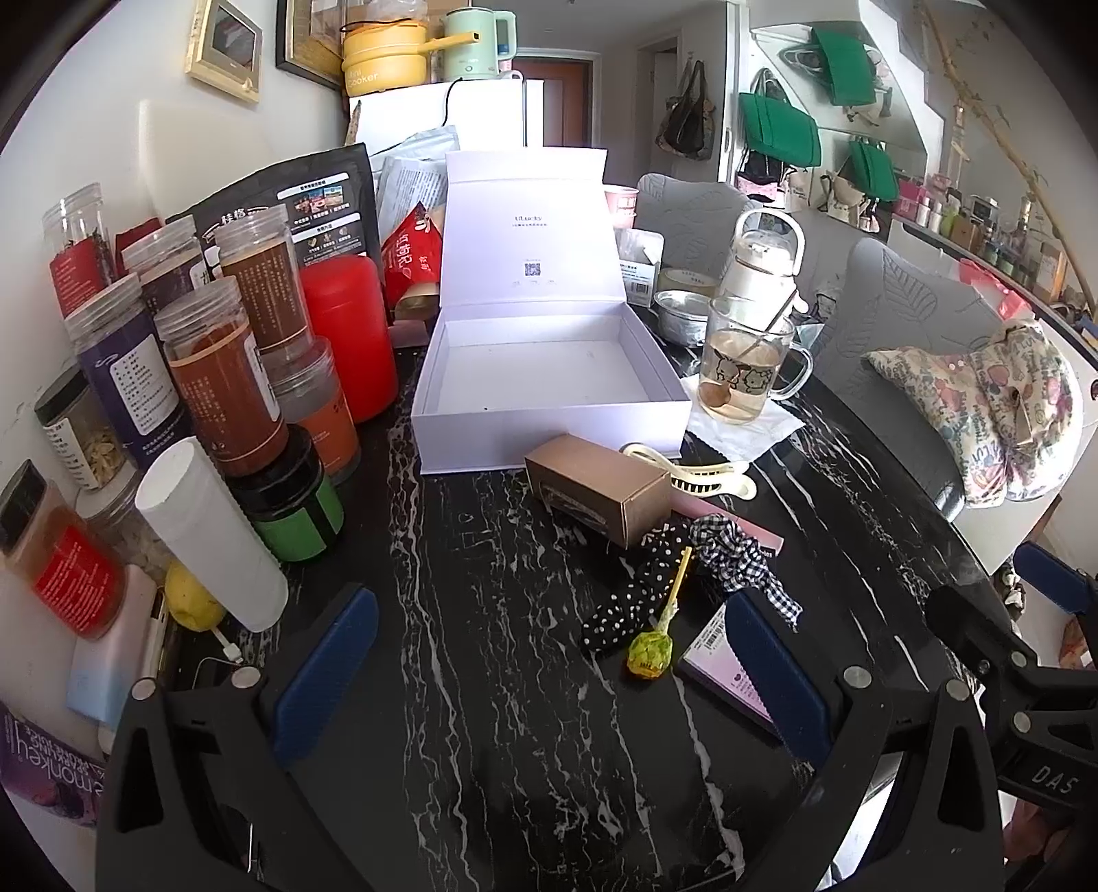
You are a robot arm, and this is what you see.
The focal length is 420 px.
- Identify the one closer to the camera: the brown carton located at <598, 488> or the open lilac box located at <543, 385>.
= brown carton
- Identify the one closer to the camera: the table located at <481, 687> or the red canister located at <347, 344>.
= table
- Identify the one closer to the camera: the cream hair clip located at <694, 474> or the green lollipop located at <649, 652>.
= green lollipop
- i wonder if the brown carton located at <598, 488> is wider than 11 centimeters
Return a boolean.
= false
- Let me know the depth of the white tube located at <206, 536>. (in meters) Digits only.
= 0.176
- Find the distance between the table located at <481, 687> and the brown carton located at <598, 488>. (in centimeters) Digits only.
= 13.7
